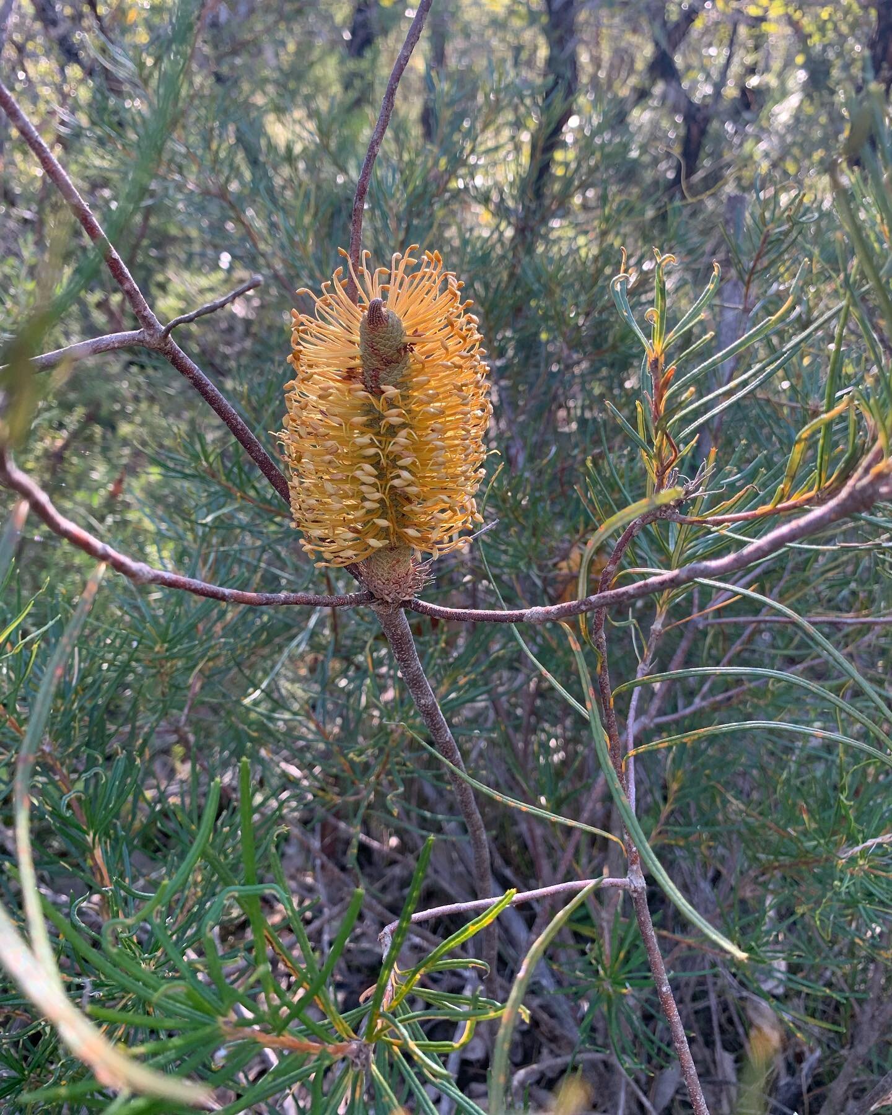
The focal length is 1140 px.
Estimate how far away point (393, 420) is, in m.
0.47
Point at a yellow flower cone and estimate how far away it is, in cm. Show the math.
Location: (386, 420)
Edge pixels: (376, 588), (399, 256)
Span in pixels = √((399 - 376)² + (588 - 256)²) = 333 px
Real span ≈ 14.0 cm
Distance = focal length × real span / span in pixels = 1140 × 14.0 / 333 = 47.9 cm
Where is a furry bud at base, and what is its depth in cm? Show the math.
Location: (394, 574)
Edge pixels: (359, 570), (426, 578)
Span in pixels = √((426 - 359)² + (578 - 570)²) = 67 px
Real span ≈ 2.8 cm
Distance = focal length × real span / span in pixels = 1140 × 2.8 / 67 = 47.6 cm
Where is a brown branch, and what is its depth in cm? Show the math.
Location: (445, 749)
Edge pixels: (388, 606), (492, 977)
Span in pixels = √((492 - 388)² + (977 - 606)²) = 385 px
Real span ≈ 17.8 cm
Distance = focal length × real span / span in pixels = 1140 × 17.8 / 385 = 52.7 cm
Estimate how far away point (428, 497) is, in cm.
48.1
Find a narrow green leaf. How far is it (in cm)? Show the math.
Location: (634, 819)
Edge pixels: (564, 627), (736, 959)
Span in pixels = √((736 - 564)² + (959 - 627)²) = 374 px
Real span ≈ 12.4 cm
Distance = focal length × real span / span in pixels = 1140 × 12.4 / 374 = 37.8 cm
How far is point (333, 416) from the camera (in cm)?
47.9
